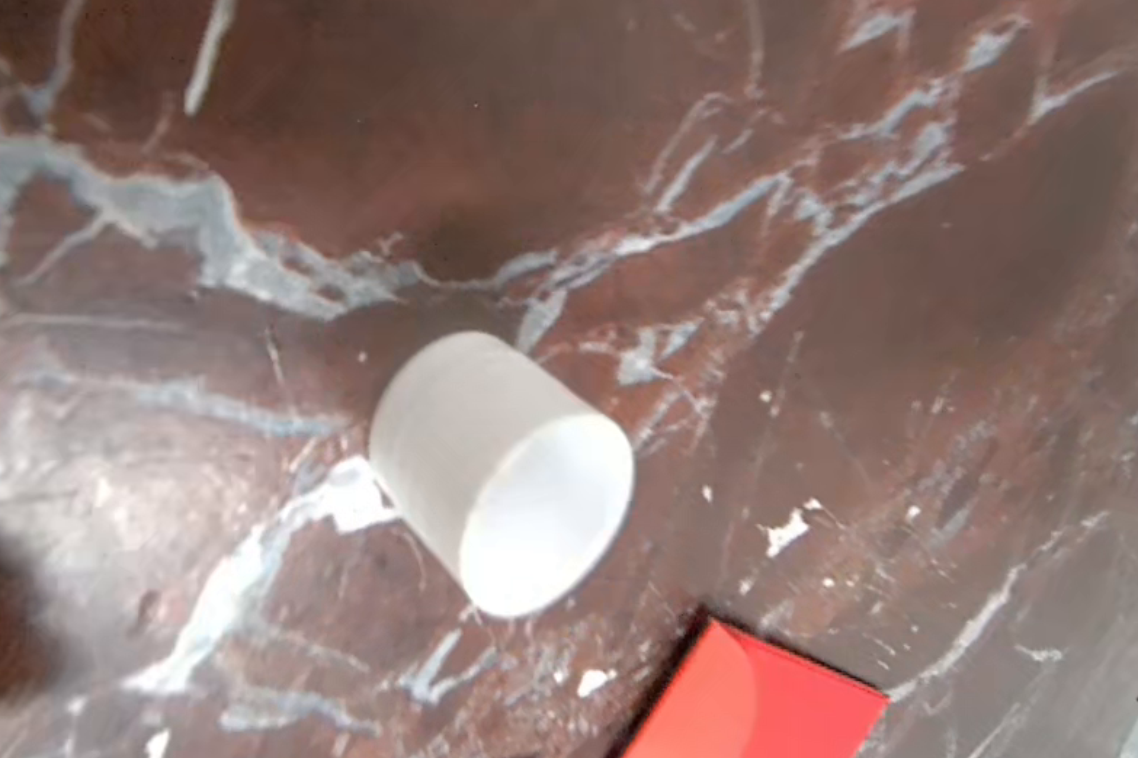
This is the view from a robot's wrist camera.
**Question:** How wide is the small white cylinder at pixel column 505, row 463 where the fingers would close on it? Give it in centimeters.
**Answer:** approx. 2.2cm

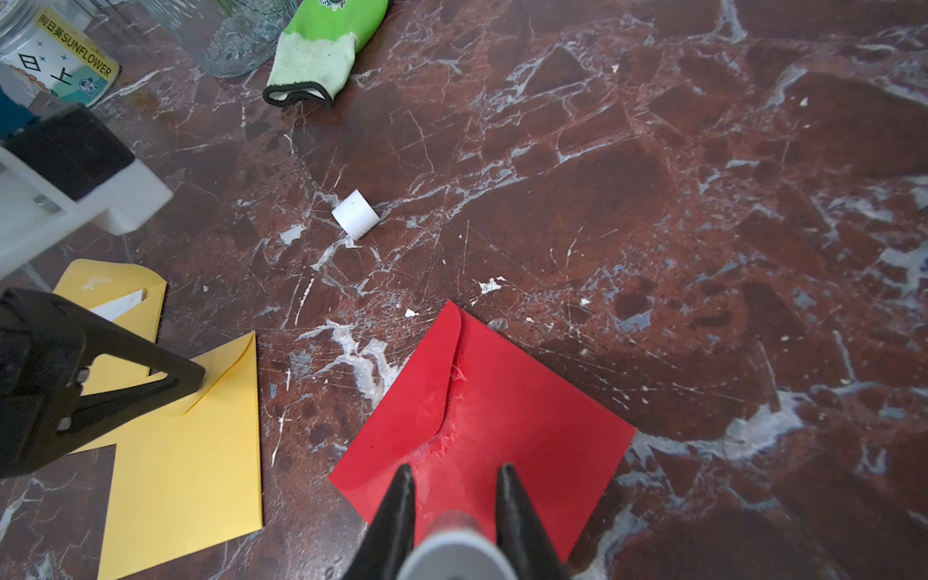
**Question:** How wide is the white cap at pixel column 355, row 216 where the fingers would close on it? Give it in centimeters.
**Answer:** approx. 2.2cm

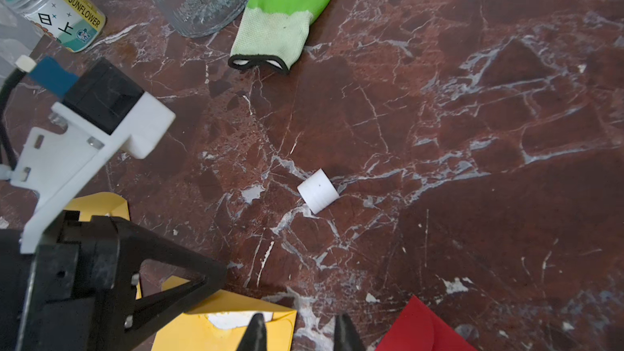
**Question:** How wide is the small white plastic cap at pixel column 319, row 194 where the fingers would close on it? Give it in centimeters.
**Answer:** approx. 2.2cm

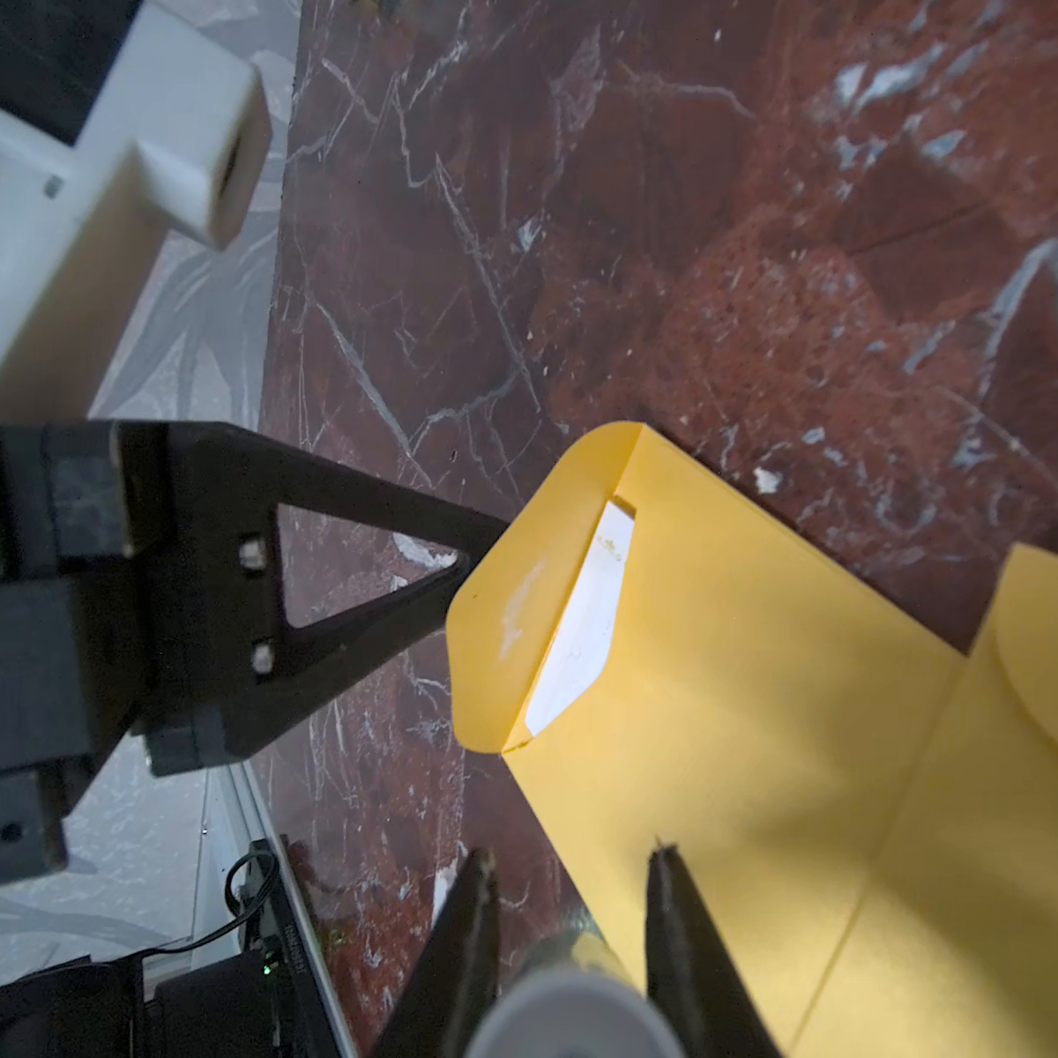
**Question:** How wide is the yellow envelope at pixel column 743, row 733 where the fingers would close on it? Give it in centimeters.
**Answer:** approx. 10.4cm

